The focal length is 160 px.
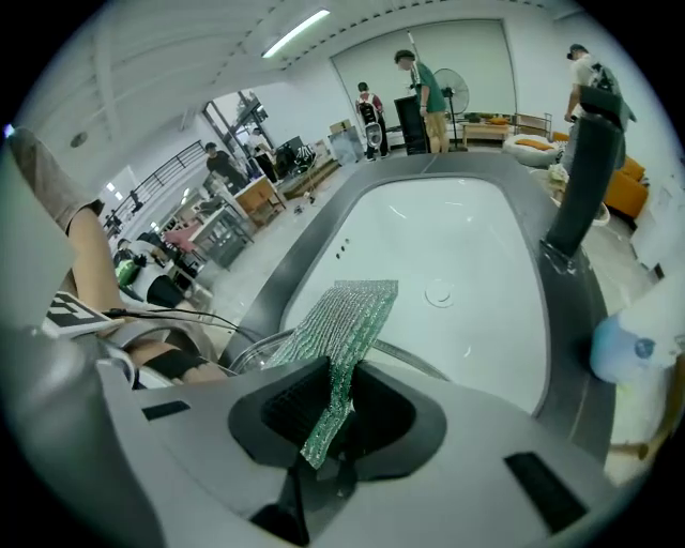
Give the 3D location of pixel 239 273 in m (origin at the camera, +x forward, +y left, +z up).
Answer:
(2.173, 1.556, 0.093)

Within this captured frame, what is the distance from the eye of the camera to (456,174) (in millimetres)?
283

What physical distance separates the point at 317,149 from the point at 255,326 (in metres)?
4.660

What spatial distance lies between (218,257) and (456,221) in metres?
3.269

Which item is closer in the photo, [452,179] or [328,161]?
[452,179]

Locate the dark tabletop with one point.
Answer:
(557, 322)

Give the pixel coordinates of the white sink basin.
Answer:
(482, 247)

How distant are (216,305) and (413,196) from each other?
259.2 centimetres

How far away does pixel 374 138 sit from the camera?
2.518 metres

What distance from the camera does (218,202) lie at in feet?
8.196

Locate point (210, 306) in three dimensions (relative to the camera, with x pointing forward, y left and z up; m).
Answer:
(1.994, 1.982, -0.403)

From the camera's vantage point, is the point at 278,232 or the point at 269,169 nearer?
the point at 278,232

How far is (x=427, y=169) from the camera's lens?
1.103 ft

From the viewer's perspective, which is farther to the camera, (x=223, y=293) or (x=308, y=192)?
(x=308, y=192)

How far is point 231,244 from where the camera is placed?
2.567 meters

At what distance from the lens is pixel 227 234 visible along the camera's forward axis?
249.7 cm

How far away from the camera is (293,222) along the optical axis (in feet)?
7.855

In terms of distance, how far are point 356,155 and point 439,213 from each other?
157.13 inches

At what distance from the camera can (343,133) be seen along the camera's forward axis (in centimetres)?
281.9
